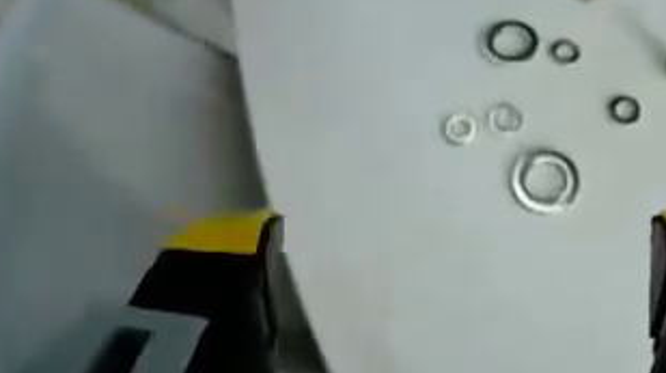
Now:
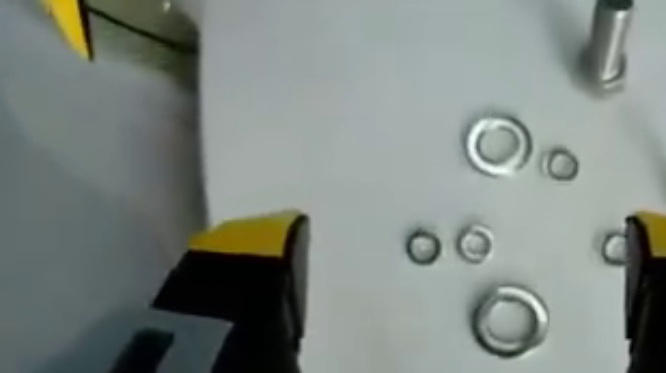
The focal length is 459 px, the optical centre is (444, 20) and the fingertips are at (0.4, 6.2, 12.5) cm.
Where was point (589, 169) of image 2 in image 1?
[589, 52]
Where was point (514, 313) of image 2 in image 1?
[546, 174]
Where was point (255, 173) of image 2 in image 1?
[296, 98]
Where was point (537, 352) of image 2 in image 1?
[571, 205]
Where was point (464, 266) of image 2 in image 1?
[495, 139]
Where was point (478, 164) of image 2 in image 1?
[495, 60]
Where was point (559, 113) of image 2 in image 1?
[557, 14]
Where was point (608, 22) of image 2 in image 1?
out of view
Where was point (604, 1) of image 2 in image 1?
out of view
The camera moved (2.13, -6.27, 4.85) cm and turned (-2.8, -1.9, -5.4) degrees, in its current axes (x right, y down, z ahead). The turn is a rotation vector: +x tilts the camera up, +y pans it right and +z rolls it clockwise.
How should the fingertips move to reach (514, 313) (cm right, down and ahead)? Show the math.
Match in image 1: (546, 174)
Lens distortion: too large to triangulate
Depth ≈ 18.1 cm
Right of the camera ≈ 3.3 cm
Down from the camera ≈ 13.7 cm
From the fingertips = (right, down, depth) - fingertips = (3.3, 13.7, 18.1) - (0.4, 6.2, 12.5) = (2.9, 7.5, 5.6) cm
Is that point where the fingertips would close? no
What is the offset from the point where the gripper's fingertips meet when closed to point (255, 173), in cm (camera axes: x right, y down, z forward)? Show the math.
Match in image 1: (296, 98)
Lens distortion: too large to triangulate
Depth ≈ 24.7 cm
Right of the camera ≈ -11.3 cm
Down from the camera ≈ 9.1 cm
From the fingertips = (right, down, depth) - fingertips = (-11.3, 9.1, 24.7) - (0.4, 6.2, 12.5) = (-11.7, 2.9, 12.2) cm
Is that point where the fingertips would close? no
